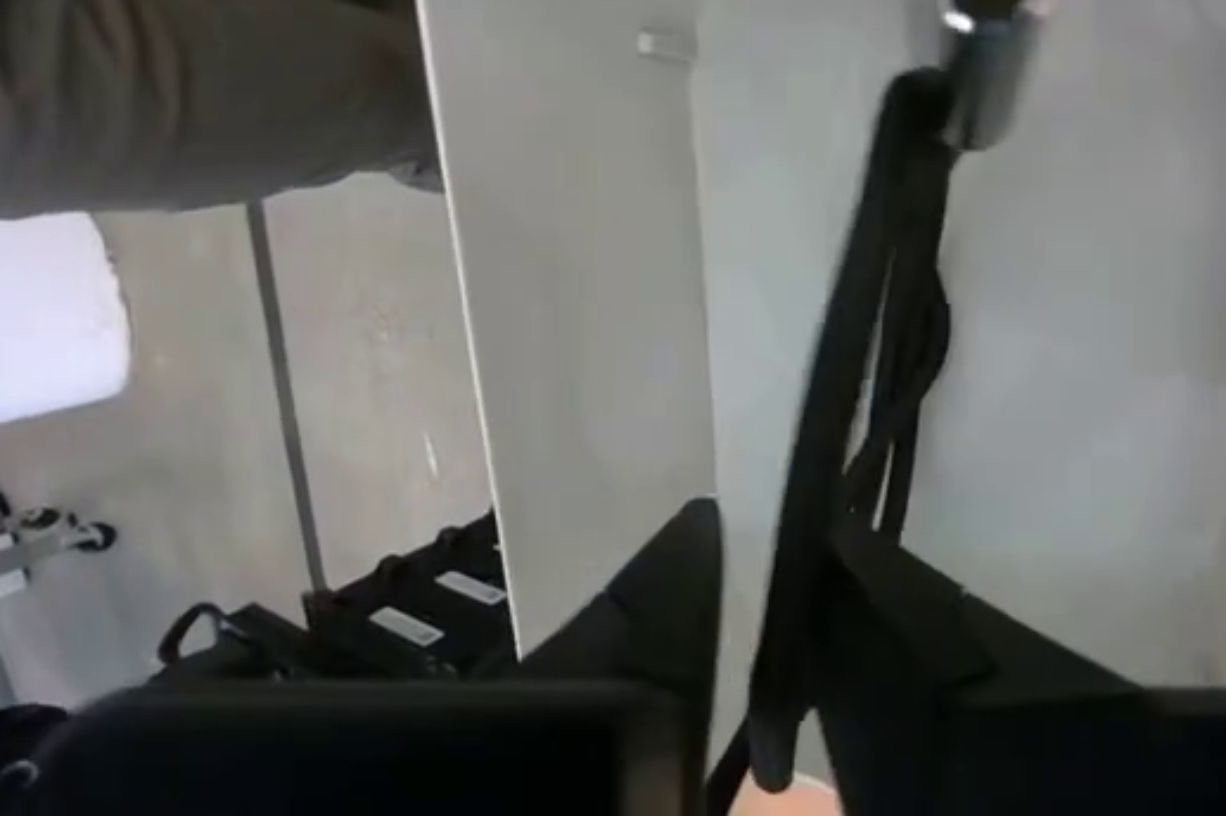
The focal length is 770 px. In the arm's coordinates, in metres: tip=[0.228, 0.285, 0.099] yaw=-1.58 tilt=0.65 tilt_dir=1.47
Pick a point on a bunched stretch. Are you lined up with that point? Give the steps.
Bunched stretch: pixel (805, 615)
Spot straight below the gripper: (960, 377)
Offset right in the image ~ 0.017 m, after correcting for the viewing angle (in raw pixels, the point is left of the landing spot)
Offset up in the image ~ -0.001 m
Image right, in the arm's axes = (cos(yaw), sin(yaw)) = (cos(-1.58), sin(-1.58)) = (-0.009, -1.000)
Image up, in the arm's axes = (-sin(yaw), cos(yaw)) = (1.000, -0.009)
Move = offset right * image right + offset up * image up = 0.017 * (-0.009, -1.000) + (-0.001) * (1.000, -0.009) = (-0.001, -0.017) m
New position = tip + move = (0.228, 0.285) + (-0.001, -0.017) = (0.227, 0.268) m
Length of the move = sqrt((-0.001)**2 + (-0.017)**2) = 0.017 m
Lined up (within 0.02 m)? 0.017 < 0.02, so yes
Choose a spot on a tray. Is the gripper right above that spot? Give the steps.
Tray: pixel (558, 247)
Spot straight below the gripper: (960, 377)
Offset right in the image ~ -0.068 m
Offset up in the image ~ 0.031 m
Image right, in the arm's axes = (cos(yaw), sin(yaw)) = (cos(-1.58), sin(-1.58)) = (-0.009, -1.000)
Image up, in the arm's axes = (-sin(yaw), cos(yaw)) = (1.000, -0.009)
Move = offset right * image right + offset up * image up = -0.068 * (-0.009, -1.000) + 0.031 * (1.000, -0.009) = (0.032, 0.068) m
New position = tip + move = (0.228, 0.285) + (0.032, 0.068) = (0.260, 0.353) m
Length of the move = sqrt(0.032**2 + 0.068**2) = 0.075 m
Lined up (within 0.02 m)? 0.075 >= 0.02, so no
